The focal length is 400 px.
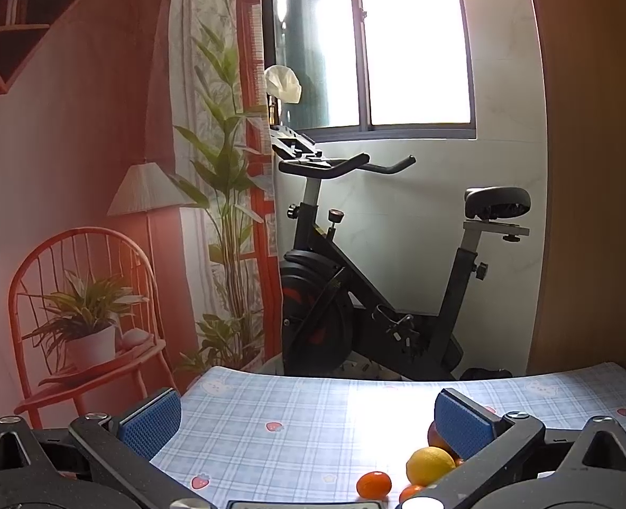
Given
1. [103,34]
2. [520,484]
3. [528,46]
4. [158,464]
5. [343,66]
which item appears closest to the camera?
[520,484]

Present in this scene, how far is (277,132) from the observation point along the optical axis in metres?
1.396

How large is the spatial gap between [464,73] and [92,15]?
4.371ft

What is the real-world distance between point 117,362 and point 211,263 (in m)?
0.399

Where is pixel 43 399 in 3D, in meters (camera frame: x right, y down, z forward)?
(-0.614, 0.311, 0.698)

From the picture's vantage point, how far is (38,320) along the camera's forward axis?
696 mm

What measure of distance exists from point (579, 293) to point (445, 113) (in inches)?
40.98

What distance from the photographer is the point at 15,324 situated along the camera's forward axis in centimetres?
65.0

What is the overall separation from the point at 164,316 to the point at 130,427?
98.3 cm

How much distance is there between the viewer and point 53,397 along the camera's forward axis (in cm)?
72.2

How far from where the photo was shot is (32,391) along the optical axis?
67.6 cm

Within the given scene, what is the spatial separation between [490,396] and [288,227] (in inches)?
43.51

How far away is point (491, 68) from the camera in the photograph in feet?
4.014

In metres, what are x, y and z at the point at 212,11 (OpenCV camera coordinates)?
(-0.299, -0.758, 1.023)

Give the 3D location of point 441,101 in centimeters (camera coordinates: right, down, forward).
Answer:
(52.5, -63.9, 148.8)

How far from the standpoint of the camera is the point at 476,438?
9.8 cm

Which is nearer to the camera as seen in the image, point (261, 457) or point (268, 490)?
point (268, 490)

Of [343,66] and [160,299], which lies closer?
[160,299]

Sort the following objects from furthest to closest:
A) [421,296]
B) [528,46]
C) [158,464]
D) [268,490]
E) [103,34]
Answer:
1. [421,296]
2. [528,46]
3. [103,34]
4. [158,464]
5. [268,490]

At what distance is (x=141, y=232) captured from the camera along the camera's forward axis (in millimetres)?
922

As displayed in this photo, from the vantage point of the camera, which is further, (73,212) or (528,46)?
(528,46)

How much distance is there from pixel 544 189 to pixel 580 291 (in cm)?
65.2

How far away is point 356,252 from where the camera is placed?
1.630 meters
